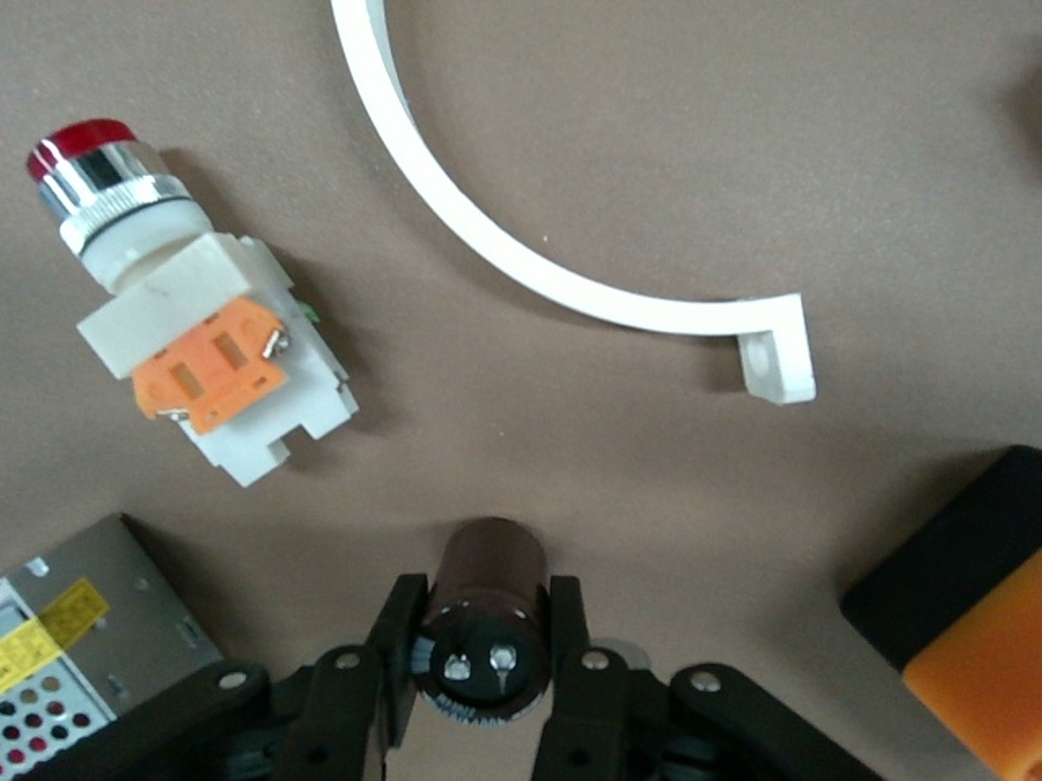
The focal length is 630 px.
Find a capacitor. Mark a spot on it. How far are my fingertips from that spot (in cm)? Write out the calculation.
Where the fingertips would meet: pixel (486, 635), depth: about 16.4 cm
Capacitor: pixel (484, 612), depth: about 12.5 cm
Ahead = object depth - fingertip depth = 12.5 - 16.4 = -3.9 cm
Right of the fingertips: about 0.2 cm
Down from the fingertips: about -1.9 cm
Straight-line distance = sqrt(ahead^2 + right^2 + down^2) = sqrt((-3.9)^2 + 0.2^2 + (-1.9)^2) = 4.3 cm
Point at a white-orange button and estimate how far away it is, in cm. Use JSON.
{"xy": [196, 352], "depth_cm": 13.1}
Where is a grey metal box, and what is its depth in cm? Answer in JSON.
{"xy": [82, 650], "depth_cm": 13.8}
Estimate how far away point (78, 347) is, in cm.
15.9
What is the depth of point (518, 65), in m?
0.15
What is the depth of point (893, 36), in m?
0.15
